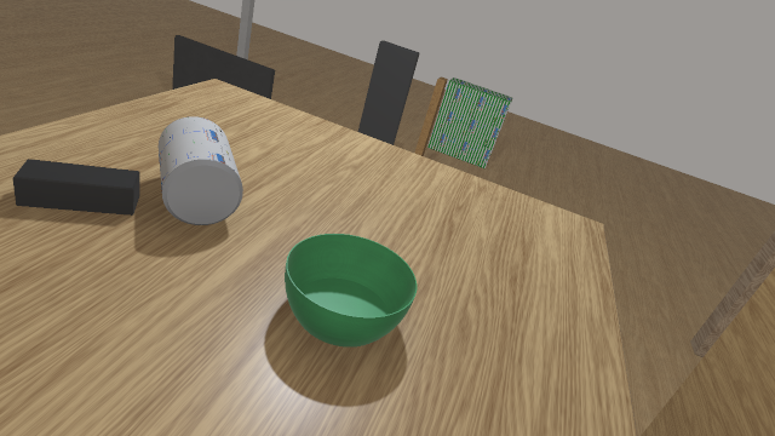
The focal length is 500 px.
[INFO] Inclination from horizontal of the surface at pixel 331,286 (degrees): 0
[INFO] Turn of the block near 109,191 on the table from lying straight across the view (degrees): 14
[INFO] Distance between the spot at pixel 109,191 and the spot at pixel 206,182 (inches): 3.5
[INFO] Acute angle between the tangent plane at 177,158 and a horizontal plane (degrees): 41
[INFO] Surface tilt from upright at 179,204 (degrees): 0
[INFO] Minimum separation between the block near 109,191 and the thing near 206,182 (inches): 0.7
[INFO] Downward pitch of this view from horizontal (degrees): 29
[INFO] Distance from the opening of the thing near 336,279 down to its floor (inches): 1.7
